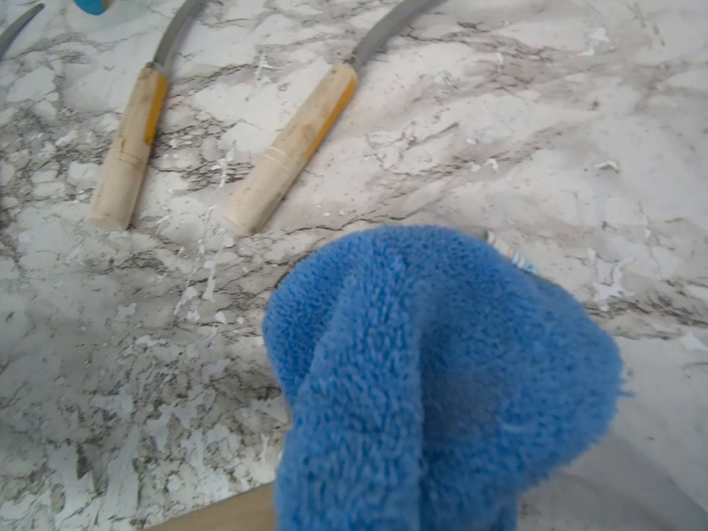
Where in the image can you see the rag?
(439,381)

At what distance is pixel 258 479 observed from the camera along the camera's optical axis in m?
0.166

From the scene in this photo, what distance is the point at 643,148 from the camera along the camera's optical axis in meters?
0.179

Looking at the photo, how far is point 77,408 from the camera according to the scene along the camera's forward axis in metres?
0.200

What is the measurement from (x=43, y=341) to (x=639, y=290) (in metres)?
0.367

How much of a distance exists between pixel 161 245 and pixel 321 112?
0.142 m

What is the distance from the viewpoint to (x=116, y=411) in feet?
0.638

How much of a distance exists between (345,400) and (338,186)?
0.559 ft

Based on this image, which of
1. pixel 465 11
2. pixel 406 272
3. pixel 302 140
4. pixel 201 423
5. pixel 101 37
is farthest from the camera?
pixel 101 37

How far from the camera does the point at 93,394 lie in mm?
201

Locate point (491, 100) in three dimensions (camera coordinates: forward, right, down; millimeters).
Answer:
(209, 90, -100)

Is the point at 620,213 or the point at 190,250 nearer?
the point at 620,213

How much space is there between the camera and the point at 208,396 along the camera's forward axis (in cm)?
18.6

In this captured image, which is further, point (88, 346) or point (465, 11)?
point (465, 11)

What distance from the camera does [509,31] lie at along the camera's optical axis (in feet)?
0.731

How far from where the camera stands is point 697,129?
17.7cm

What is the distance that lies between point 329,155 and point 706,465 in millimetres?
241

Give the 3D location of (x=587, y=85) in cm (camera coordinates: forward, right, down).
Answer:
(19.8, 14.6, -10.4)
